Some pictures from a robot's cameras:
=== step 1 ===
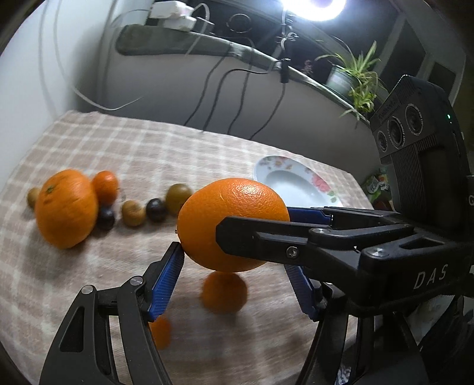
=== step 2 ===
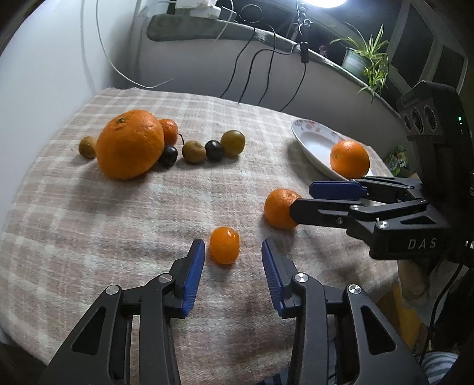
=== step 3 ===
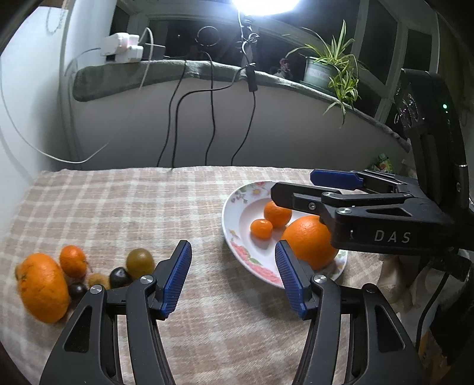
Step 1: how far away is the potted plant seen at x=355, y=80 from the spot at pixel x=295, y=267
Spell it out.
Sixty-seven centimetres
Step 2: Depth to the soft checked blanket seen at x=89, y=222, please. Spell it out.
Twelve centimetres
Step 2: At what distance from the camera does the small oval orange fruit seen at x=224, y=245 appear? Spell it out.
Thirteen centimetres
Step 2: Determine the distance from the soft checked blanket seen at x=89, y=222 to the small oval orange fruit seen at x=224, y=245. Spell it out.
Twelve centimetres
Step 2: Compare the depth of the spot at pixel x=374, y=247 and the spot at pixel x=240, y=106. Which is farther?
The spot at pixel x=240, y=106
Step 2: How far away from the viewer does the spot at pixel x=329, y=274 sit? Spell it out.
Fifteen centimetres
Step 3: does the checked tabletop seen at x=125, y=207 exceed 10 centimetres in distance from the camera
Yep
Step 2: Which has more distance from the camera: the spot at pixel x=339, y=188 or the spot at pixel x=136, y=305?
The spot at pixel x=339, y=188
